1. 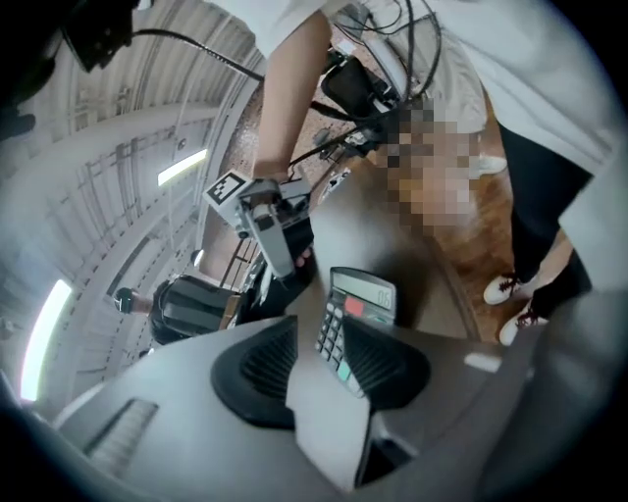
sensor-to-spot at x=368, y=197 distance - 1.2 feet
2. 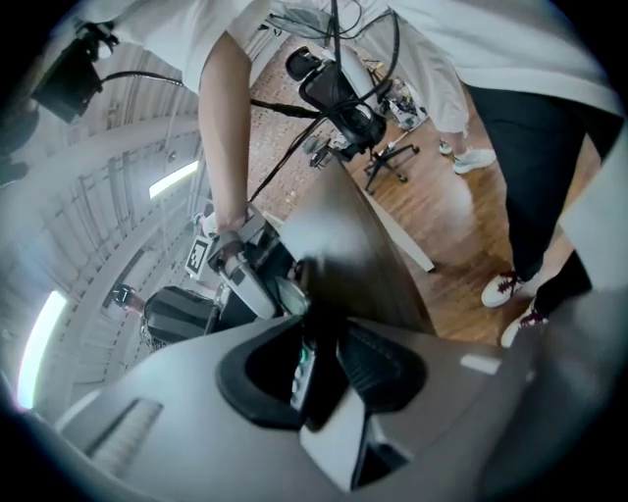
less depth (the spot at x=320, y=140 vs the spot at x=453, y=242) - the spot at x=453, y=242
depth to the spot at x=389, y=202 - 4.1 feet
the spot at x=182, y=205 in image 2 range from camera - 9.6 feet
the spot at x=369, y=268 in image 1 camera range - 0.9 feet
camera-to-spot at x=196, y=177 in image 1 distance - 9.6 feet
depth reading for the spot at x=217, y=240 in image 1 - 15.4 feet
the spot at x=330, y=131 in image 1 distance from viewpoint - 8.4 feet
